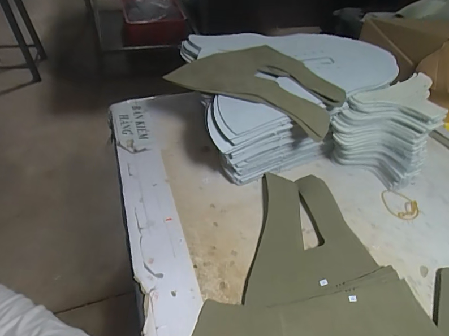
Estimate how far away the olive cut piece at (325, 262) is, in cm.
38.7
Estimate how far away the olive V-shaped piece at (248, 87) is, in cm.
40.6
